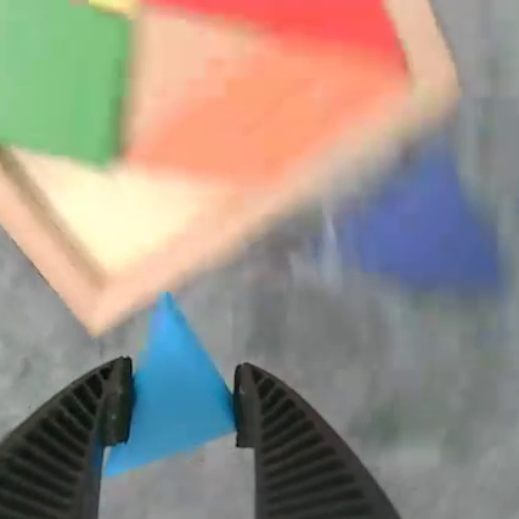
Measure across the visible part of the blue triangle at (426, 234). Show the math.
True span ~ 3.6 cm
Opposite edges: (362, 269), (474, 210)
Span in the image = sqrt((474 - 362)**2 + (269 - 210)**2) = 127 px
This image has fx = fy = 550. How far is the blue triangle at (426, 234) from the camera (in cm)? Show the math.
Depth = focal length * true span / span in the image = 550 * 3.6 / 127 = 15.6 cm
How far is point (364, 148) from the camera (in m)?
0.145
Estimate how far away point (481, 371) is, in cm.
18.4
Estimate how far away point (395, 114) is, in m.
0.142
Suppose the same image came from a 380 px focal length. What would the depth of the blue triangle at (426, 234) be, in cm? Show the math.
Depth = focal length * true span / span in the image = 380 * 3.6 / 127 = 10.8 cm
